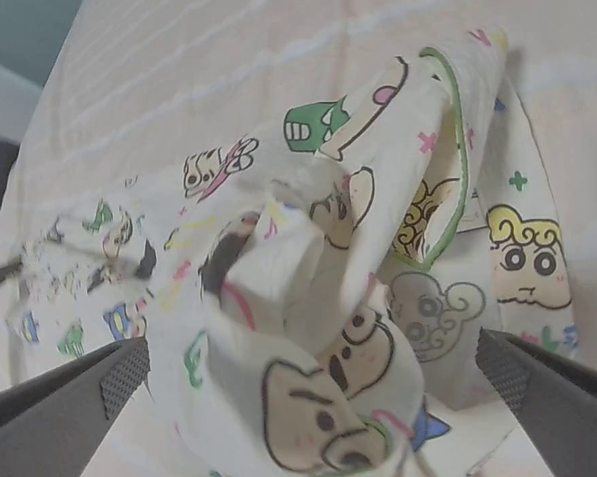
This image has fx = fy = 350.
Question: distance from camera to the point at [425, 327] in inches?
Answer: ~6 inches

Question: Find the depth of the point at [37, 96]. Report lengths in inches.
Answer: ~75 inches

Question: What's the distance between the point at [294, 70] and the point at [37, 96] in inches?
Answer: ~102 inches

Question: Guess how far the point at [552, 45] is from the lens. Report lengths in inches.
Answer: ~5 inches

Question: The point at [211, 113] is it farther from camera than the point at [504, 17]?
Answer: yes

